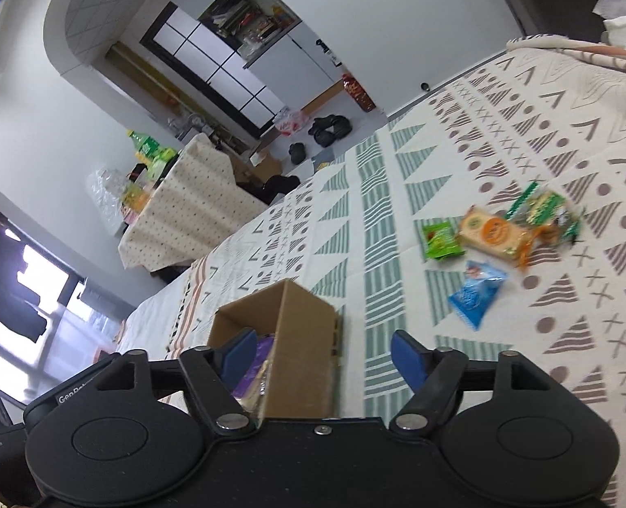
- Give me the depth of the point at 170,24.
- 217.1 cm
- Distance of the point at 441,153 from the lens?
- 39.2 cm
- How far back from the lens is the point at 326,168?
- 62.5 cm
